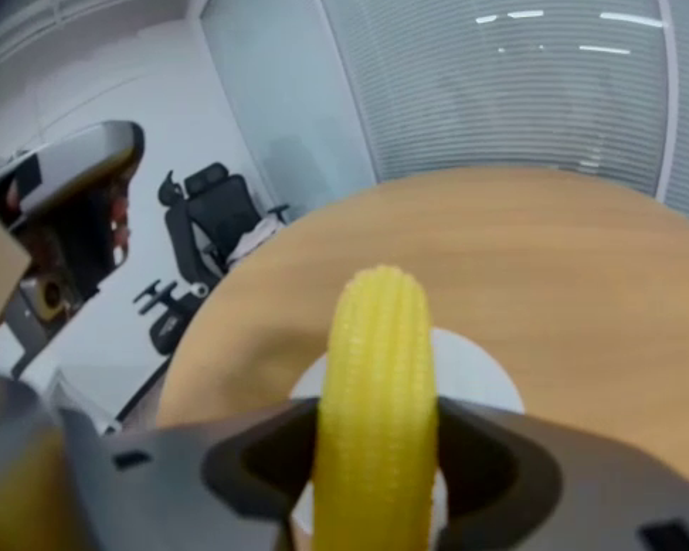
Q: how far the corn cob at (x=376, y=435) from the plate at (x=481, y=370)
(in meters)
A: 0.080 m
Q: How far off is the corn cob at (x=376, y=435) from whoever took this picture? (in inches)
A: The corn cob at (x=376, y=435) sits about 2.5 in away.
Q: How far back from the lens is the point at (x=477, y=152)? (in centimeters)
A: 58.9 cm, roughly.
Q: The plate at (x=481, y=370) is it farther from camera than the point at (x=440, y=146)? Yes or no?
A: no
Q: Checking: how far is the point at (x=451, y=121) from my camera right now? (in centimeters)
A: It's 58.6 cm away.
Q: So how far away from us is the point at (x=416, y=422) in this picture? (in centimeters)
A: Somewhere near 6.6 cm.
